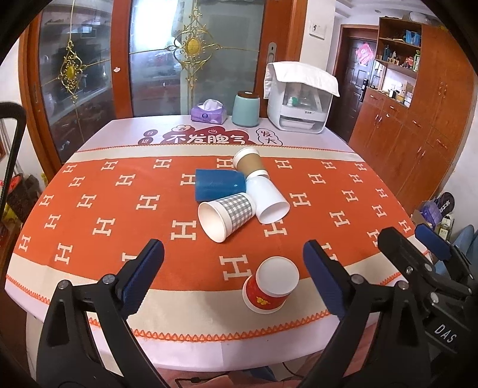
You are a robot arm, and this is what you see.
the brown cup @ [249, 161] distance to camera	41.7 cm.
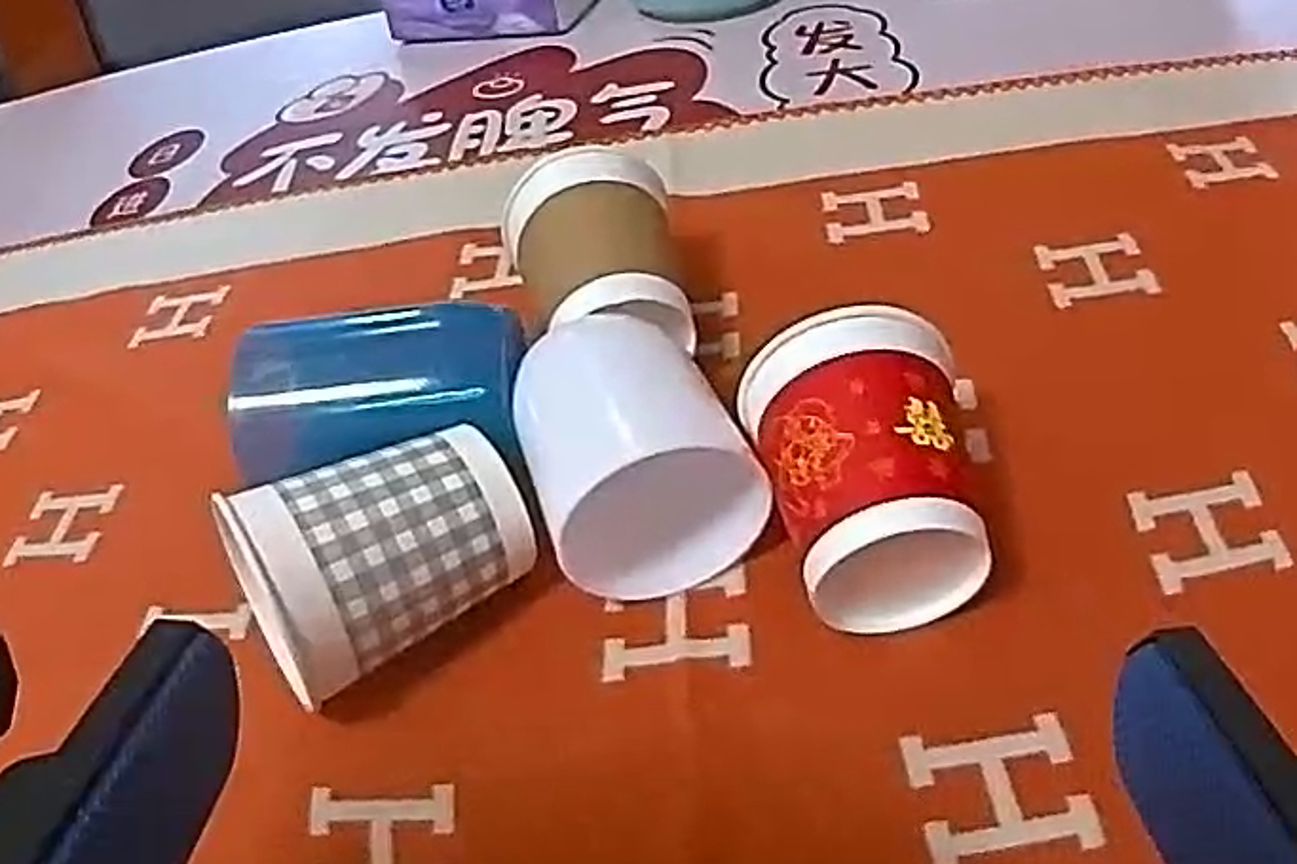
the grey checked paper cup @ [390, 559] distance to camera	33.0 cm.
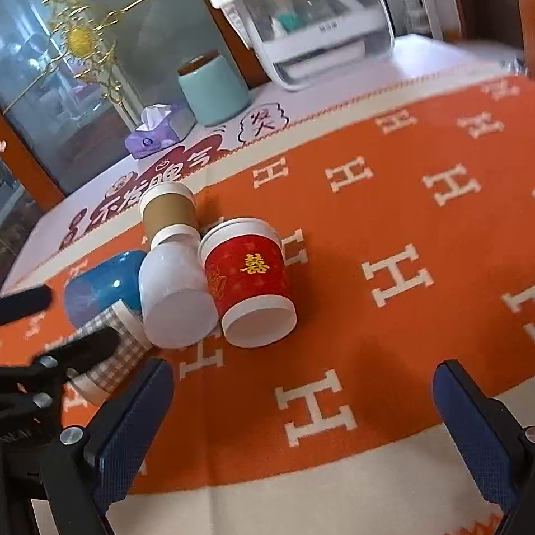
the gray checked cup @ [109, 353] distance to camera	15.6 cm.
